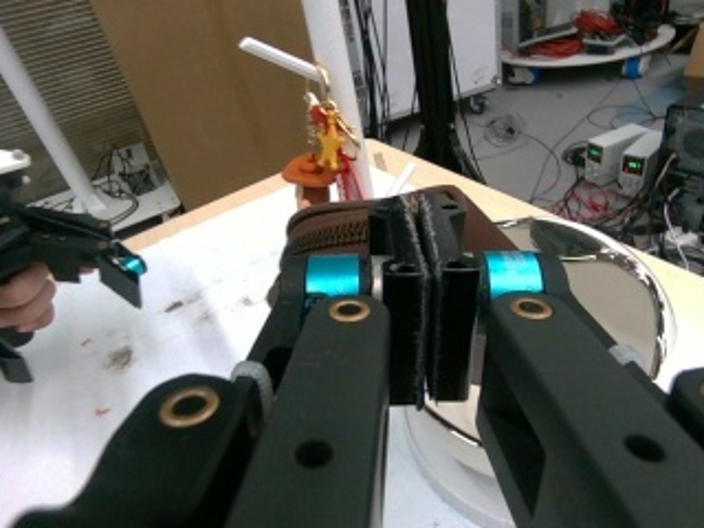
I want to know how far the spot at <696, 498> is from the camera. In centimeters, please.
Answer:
That's 4.3 centimeters.
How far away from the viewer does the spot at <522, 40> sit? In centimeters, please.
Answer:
Somewhere near 258.3 centimeters.
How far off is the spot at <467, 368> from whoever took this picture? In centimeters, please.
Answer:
9.4 centimeters, roughly.
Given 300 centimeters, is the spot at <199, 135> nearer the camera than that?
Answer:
yes
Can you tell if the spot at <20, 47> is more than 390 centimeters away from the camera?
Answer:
no
